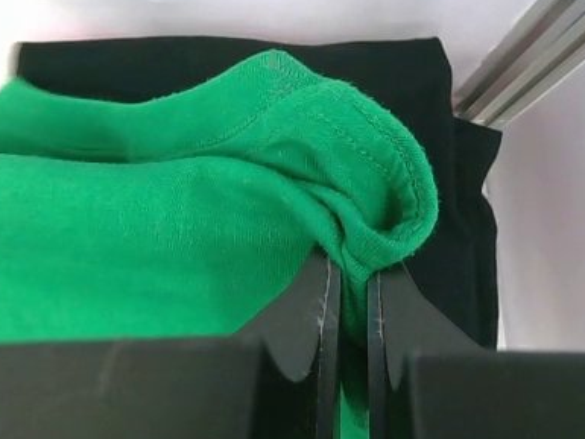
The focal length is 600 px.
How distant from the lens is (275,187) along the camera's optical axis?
13.5 centimetres

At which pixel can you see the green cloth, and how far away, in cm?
[347,269], 11.8 cm

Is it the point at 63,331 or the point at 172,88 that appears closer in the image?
the point at 63,331

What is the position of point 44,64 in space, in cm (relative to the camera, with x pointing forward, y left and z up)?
(25.6, 10.2, 6.5)

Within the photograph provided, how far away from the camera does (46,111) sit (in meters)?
0.180

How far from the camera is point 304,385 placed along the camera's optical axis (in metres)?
0.067

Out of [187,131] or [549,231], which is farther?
[549,231]

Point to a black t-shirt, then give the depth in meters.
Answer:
[467, 187], 0.303 meters

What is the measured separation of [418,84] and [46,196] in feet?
0.675

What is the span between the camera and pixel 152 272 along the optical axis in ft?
0.526

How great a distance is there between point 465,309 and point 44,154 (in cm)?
20.4

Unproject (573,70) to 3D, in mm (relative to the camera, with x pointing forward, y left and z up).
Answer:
(301, -151, 80)

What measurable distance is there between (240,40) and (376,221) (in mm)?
189

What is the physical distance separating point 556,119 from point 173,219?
25.0 cm

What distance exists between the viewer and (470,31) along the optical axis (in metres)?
0.316

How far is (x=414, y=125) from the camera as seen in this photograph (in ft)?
0.977

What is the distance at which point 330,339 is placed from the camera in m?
0.090

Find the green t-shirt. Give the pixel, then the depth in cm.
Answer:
(107, 233), 15.6 cm

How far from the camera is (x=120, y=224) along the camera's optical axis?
15.5 centimetres

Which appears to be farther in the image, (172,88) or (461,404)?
(172,88)
